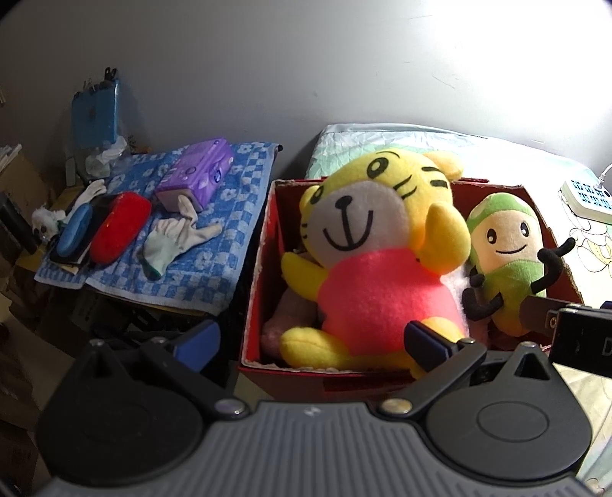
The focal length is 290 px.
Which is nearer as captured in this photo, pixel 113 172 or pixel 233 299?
pixel 233 299

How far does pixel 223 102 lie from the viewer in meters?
0.598

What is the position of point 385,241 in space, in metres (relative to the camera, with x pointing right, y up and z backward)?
(0.043, 0.008, -0.170)

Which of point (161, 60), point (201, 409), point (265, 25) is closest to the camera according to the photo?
point (201, 409)

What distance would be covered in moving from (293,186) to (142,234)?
335 millimetres

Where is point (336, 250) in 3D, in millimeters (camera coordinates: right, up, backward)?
(14, 3, -186)

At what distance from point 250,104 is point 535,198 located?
654mm

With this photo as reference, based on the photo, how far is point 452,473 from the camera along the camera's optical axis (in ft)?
0.118

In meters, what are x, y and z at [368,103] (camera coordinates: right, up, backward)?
(0.117, 0.331, -0.554)

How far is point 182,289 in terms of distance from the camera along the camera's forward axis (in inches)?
14.83

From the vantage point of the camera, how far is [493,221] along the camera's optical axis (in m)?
0.210

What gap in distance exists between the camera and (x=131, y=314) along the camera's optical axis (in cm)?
88.1

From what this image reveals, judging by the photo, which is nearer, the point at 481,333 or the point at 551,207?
the point at 481,333

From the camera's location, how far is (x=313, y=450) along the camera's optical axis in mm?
46

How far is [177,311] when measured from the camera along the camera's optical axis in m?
0.364

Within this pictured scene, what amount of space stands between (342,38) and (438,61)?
198mm

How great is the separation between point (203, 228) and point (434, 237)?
1.178 ft

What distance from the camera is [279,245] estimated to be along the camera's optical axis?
305 mm

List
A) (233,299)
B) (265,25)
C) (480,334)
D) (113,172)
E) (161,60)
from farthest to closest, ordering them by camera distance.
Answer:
(113,172) → (161,60) → (265,25) → (233,299) → (480,334)

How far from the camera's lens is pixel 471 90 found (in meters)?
0.468

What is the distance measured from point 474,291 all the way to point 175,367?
0.723ft

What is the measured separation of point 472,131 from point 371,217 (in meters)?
0.558

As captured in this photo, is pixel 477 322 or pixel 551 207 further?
pixel 551 207
